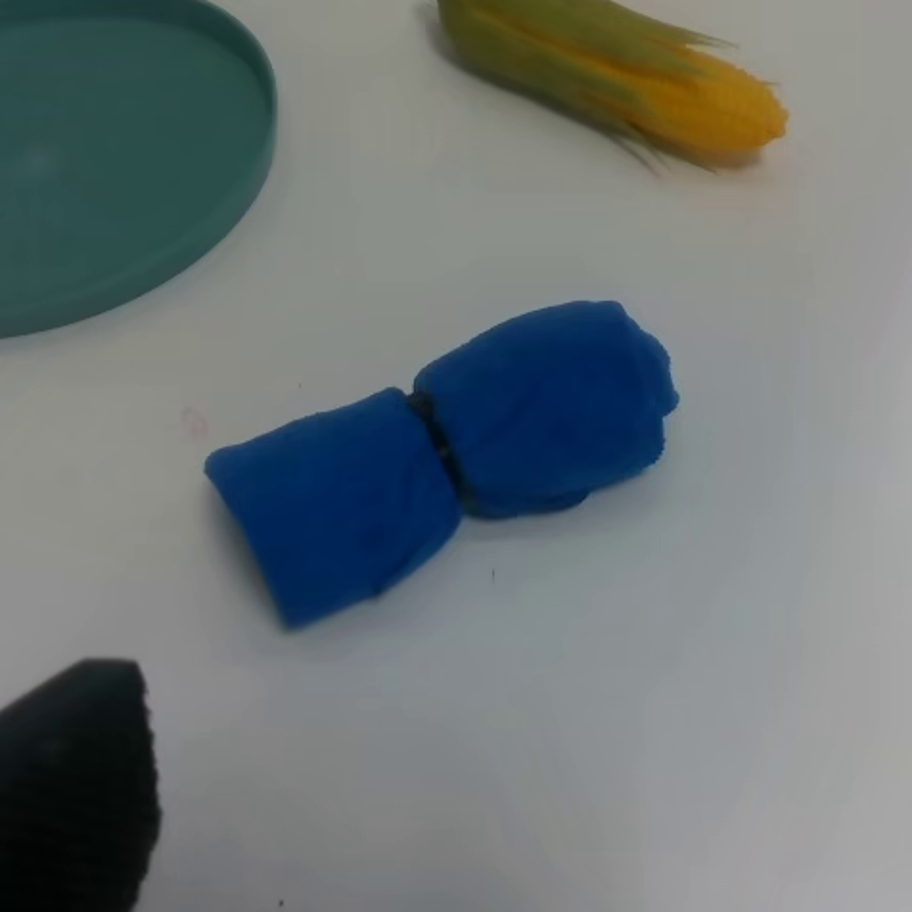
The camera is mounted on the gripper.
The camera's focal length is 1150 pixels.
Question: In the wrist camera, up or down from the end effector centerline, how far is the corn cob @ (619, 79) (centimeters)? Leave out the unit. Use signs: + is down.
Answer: -3.4

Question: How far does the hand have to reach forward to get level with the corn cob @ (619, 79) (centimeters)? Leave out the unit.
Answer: 43.2

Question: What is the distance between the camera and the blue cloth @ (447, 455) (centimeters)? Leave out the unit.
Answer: 39.1

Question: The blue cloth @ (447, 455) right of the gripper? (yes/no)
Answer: no

